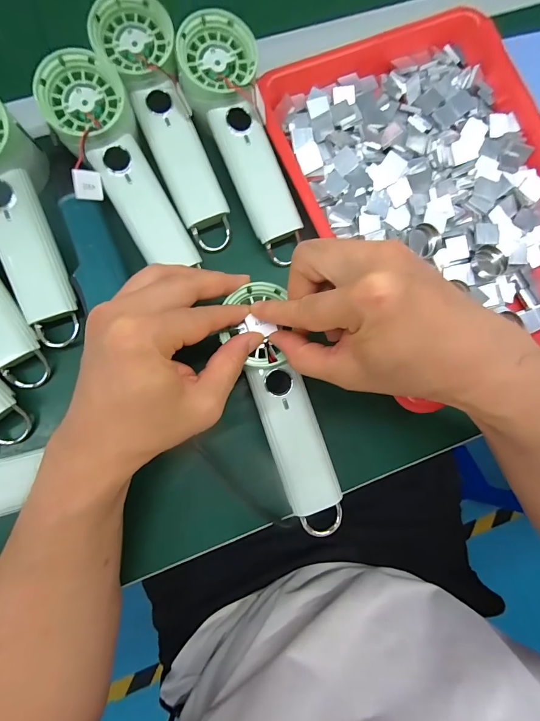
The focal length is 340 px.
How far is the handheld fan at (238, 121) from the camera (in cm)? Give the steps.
Edges: (210, 8), (276, 266)
Real size ≈ 22.7 cm
Size in pixels = √((276 - 210)² + (266 - 8)²) = 266 px
Distance = focal length × real size / size in pixels = 340 × 22.7 / 266 = 29.0 cm
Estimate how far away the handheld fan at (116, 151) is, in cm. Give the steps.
Edges: (58, 49), (166, 265)
Real size ≈ 19.5 cm
Size in pixels = √((166 - 58)² + (265 - 49)²) = 241 px
Distance = focal length × real size / size in pixels = 340 × 19.5 / 241 = 27.5 cm
